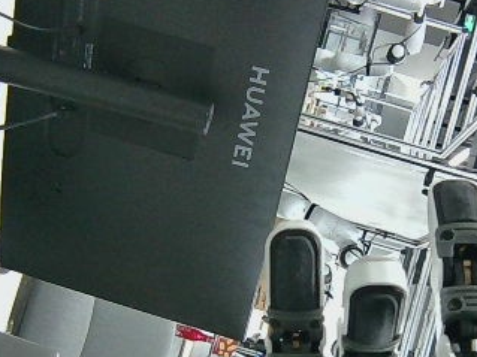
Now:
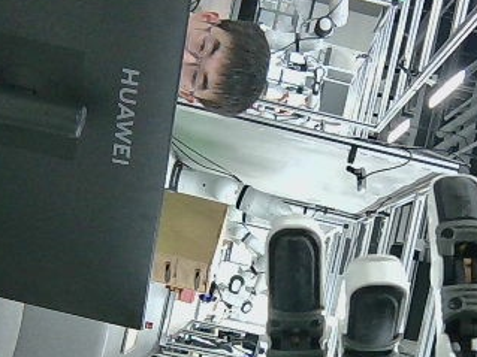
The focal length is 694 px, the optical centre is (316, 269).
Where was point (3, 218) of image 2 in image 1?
[113, 216]
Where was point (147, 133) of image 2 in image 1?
[270, 135]
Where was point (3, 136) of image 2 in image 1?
[122, 131]
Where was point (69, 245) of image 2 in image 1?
[177, 248]
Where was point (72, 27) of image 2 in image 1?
[204, 21]
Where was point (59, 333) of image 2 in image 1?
[124, 341]
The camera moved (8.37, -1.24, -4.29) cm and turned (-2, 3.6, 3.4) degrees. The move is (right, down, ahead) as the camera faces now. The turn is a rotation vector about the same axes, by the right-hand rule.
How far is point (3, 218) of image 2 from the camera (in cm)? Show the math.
Match in image 1: (113, 216)
Lens distortion: small
With the camera's turn undone = (113, 216) rotated by (2, -3.6, -3.4) degrees = (60, 204)
Parallax in x = 60 - 3 = 57 px
Pixels from centre = 60 - 316 = -256 px
Depth = (focal length × move right - pixels from centre × move ahead) / parallax = (694 × 8.37 - (-256) × (-4.29)) / 57 = (5808.78 - 1098.24) / 57 = 4710.54 / 57 = 82.6 cm
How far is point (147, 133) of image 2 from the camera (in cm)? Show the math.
Match in image 1: (270, 135)
Lens distortion: small
With the camera's turn undone = (270, 135) rotated by (2, -3.6, -3.4) degrees = (217, 113)
Parallax in x = 217 - 147 = 70 px
Pixels from centre = 217 - 316 = -99 px
Depth = (focal length × move right - pixels from centre × move ahead) / parallax = (694 × 8.37 - (-99) × (-4.29)) / 70 = (5808.78 - 424.71) / 70 = 5384.07 / 70 = 76.9 cm
